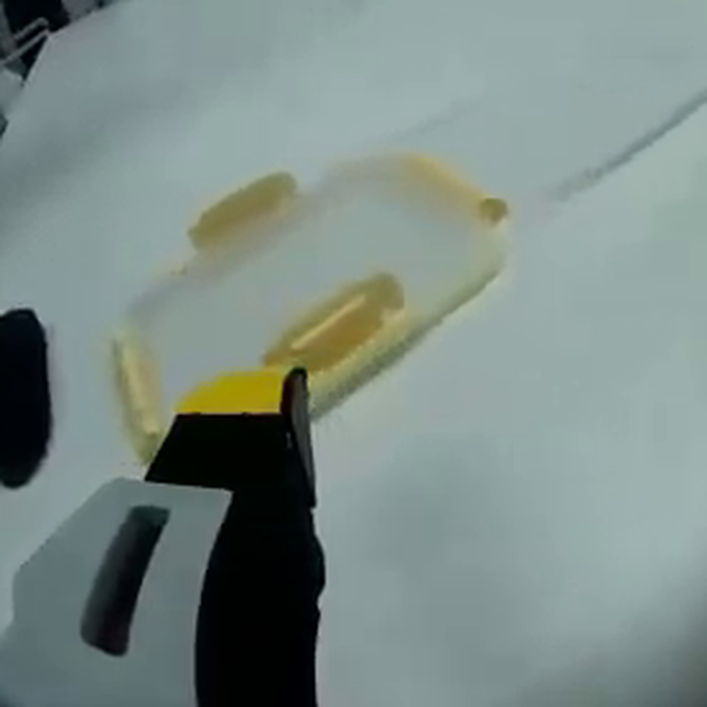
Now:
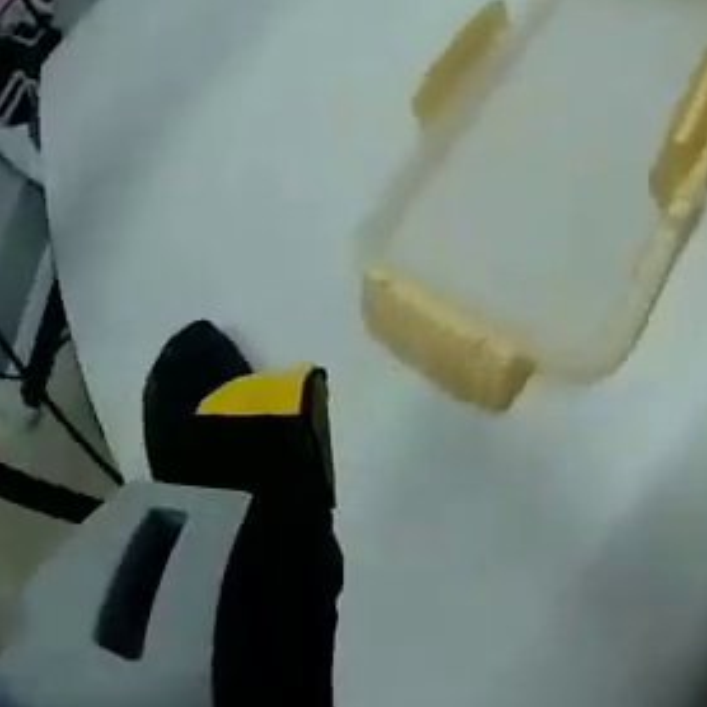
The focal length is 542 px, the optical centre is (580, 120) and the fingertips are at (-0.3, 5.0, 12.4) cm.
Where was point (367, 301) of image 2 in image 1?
[114, 355]
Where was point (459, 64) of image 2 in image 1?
[239, 214]
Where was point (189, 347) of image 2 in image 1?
[9, 329]
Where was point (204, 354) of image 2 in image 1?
[18, 339]
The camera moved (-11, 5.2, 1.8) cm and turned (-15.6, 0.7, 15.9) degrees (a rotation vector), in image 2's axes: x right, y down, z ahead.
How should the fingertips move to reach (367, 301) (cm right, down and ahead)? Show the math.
Same point in image 1: (114, 355)
Lens distortion: too large to triangulate
Depth by eye ≈ 17.0 cm
Right of the camera ≈ -7.4 cm
Down from the camera ≈ 6.3 cm
Offset = (right, down, depth) − fingertips = (-7.4, 6.3, 17.0) − (-0.3, 5.0, 12.4) = (-7.1, 1.3, 4.6) cm
Between the fingers? no
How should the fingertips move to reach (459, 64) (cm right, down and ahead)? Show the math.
Same point in image 1: (239, 214)
Lens distortion: too large to triangulate
Depth by eye ≈ 20.8 cm
Right of the camera ≈ -4.8 cm
Down from the camera ≈ -2.2 cm
Offset = (right, down, depth) − fingertips = (-4.8, -2.2, 20.8) − (-0.3, 5.0, 12.4) = (-4.5, -7.2, 8.4) cm
Between the fingers? no
